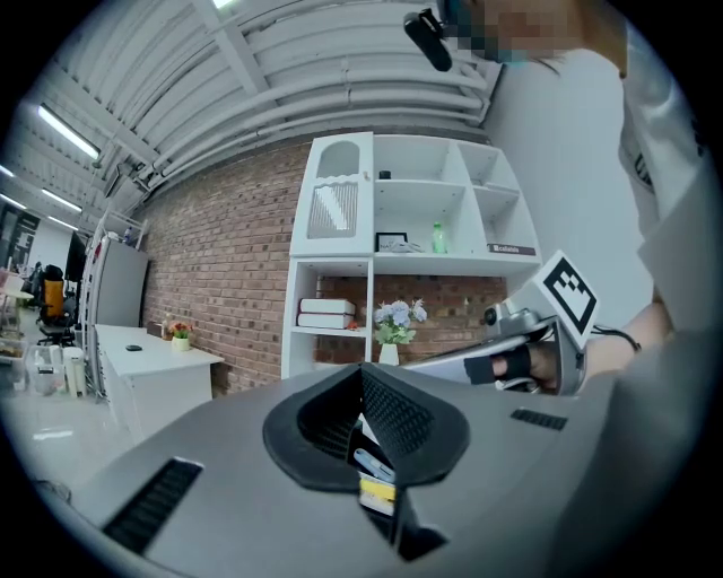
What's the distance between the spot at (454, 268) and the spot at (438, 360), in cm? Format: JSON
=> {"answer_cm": 63.8}
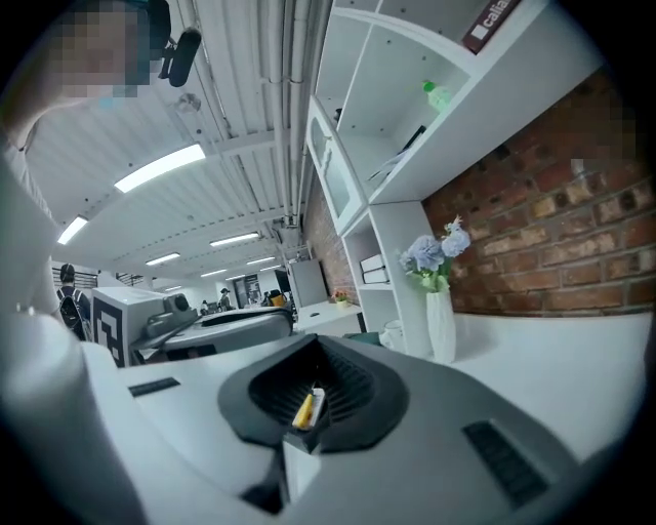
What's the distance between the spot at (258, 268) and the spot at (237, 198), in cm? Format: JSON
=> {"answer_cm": 187.0}
